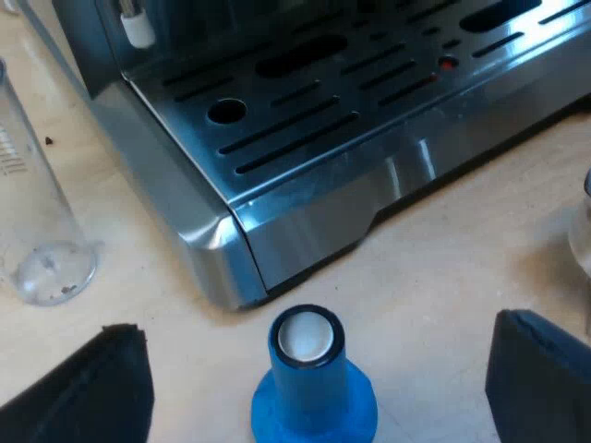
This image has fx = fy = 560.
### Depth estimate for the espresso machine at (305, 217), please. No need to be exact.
24 cm.

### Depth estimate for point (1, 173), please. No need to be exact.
22 cm.

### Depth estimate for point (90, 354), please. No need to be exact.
10 cm.

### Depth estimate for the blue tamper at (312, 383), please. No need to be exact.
18 cm.

